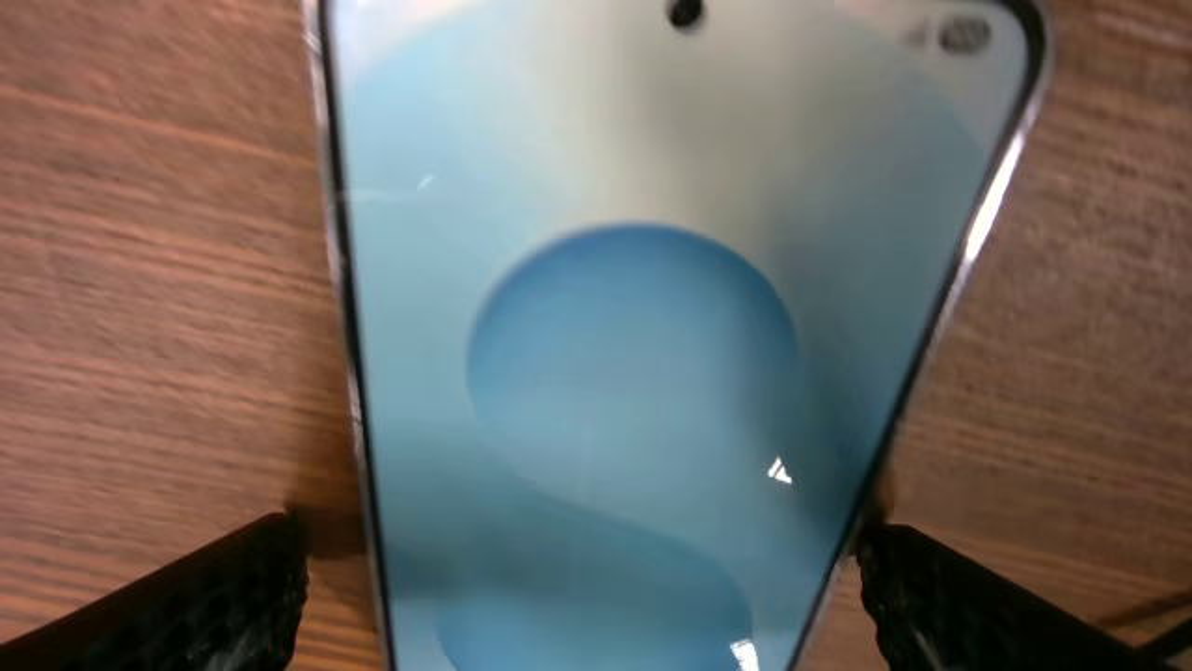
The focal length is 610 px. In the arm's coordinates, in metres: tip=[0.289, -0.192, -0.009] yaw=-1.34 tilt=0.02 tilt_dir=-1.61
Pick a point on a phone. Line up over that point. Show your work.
Phone: at (663, 189)
Going straight down, the gripper lands at: (591, 546)
Error right in the picture ~ 0.008 m
Error up in the picture ~ 0.057 m
Picture right, in the arm's axes = (cos(yaw), sin(yaw)) = (cos(-1.34), sin(-1.34)) = (0.229, -0.973)
Picture up, in the arm's axes = (-sin(yaw), cos(yaw)) = (0.973, 0.229)
Move = error right * picture right + error up * picture up = 0.008 * (0.229, -0.973) + 0.057 * (0.973, 0.229) = (0.057, 0.005) m
New position = tip + move = (0.289, -0.192) + (0.057, 0.005) = (0.346, -0.187) m
Length of the move = sqrt(0.057**2 + 0.005**2) = 0.057 m
Lined up before moving (within 0.02 m)? 0.057 >= 0.02, so no
